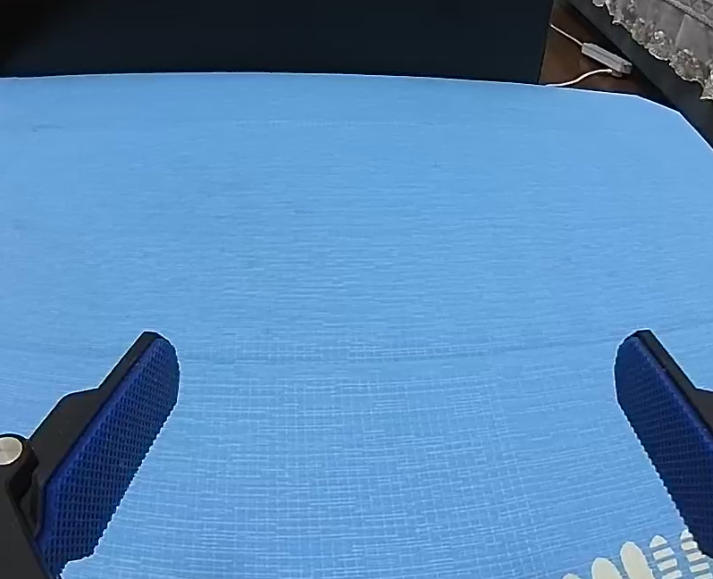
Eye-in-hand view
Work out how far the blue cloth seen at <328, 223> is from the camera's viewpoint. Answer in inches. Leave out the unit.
12
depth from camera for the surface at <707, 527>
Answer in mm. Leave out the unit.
69
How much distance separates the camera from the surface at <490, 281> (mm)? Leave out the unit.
288
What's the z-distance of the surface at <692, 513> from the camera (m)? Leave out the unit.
0.07
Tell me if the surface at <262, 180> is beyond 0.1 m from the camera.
yep
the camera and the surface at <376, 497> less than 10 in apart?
yep
